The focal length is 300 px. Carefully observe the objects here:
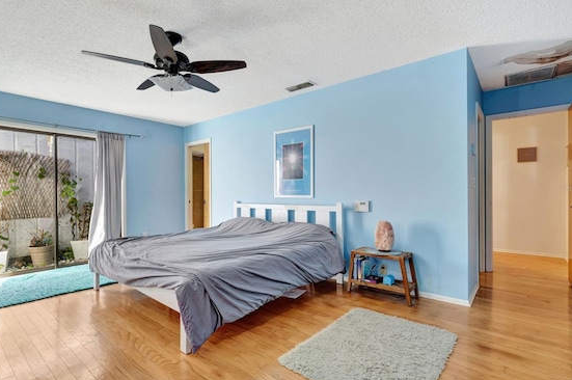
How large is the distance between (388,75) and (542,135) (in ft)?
11.6

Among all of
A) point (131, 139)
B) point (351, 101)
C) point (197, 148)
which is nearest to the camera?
point (351, 101)

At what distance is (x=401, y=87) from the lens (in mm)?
3305

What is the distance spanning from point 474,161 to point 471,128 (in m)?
0.41

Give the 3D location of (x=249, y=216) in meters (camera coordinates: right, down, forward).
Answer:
(-0.59, 0.42, 4.70)

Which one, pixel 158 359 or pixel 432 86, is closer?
pixel 158 359

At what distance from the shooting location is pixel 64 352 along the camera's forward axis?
6.56 feet

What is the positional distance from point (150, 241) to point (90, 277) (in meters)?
1.27

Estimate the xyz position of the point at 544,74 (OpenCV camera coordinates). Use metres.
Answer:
(2.93, -1.32, 3.55)

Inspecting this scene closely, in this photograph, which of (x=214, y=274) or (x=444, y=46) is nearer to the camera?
(x=214, y=274)

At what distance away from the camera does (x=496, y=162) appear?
553 centimetres

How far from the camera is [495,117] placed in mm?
4171

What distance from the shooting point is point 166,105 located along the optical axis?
448cm

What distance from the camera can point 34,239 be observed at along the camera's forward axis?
4172mm

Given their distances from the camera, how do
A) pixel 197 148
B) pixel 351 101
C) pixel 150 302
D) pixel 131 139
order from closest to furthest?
pixel 150 302, pixel 351 101, pixel 131 139, pixel 197 148

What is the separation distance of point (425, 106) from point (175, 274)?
289 cm

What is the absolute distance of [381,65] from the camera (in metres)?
3.28

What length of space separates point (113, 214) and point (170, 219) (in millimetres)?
1175

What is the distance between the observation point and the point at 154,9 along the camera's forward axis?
211cm

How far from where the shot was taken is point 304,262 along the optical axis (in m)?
2.92

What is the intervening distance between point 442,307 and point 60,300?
3839 mm

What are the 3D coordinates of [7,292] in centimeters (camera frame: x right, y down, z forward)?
(-313, 115, 313)

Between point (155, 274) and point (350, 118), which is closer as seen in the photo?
point (155, 274)
